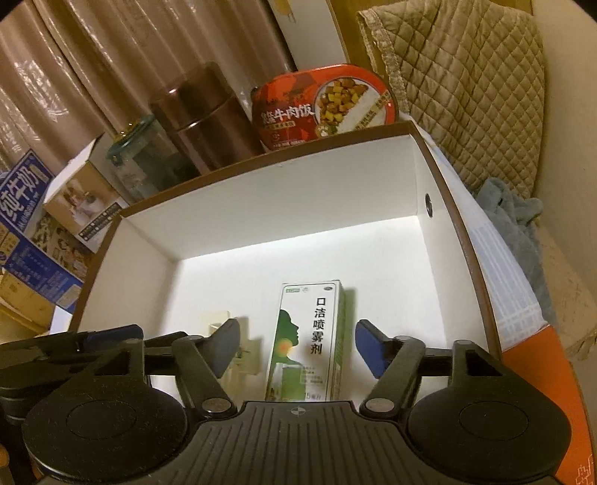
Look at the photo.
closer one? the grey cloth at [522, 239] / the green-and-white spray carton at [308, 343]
the green-and-white spray carton
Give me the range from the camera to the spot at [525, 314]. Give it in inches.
7.3 inches
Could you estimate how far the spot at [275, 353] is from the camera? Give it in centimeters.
22.0 centimeters
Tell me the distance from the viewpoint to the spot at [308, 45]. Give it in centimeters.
58.8 centimeters
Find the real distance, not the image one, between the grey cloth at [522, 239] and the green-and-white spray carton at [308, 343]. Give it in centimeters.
41.3 centimeters
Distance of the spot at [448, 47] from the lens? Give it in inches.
12.0 inches
